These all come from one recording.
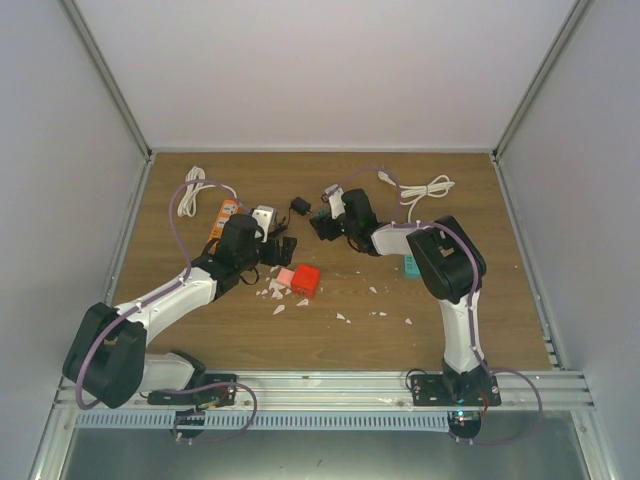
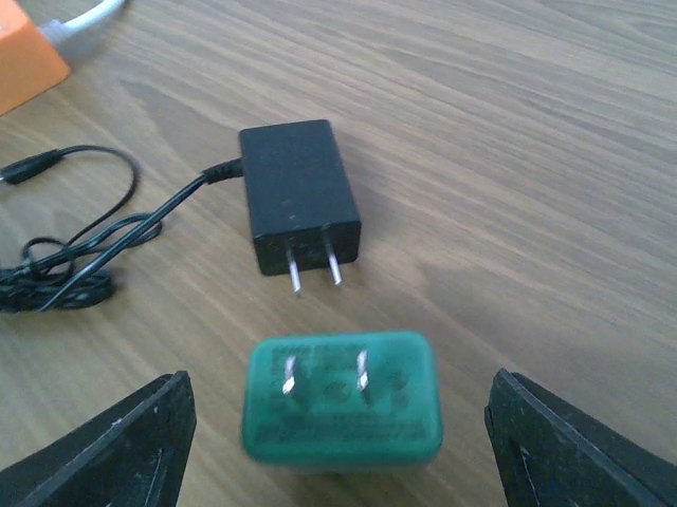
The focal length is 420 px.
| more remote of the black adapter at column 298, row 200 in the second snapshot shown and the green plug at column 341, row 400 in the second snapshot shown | The black adapter |
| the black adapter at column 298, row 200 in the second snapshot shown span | 5.3 centimetres |
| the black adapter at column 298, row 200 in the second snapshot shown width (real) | 3.3 centimetres |
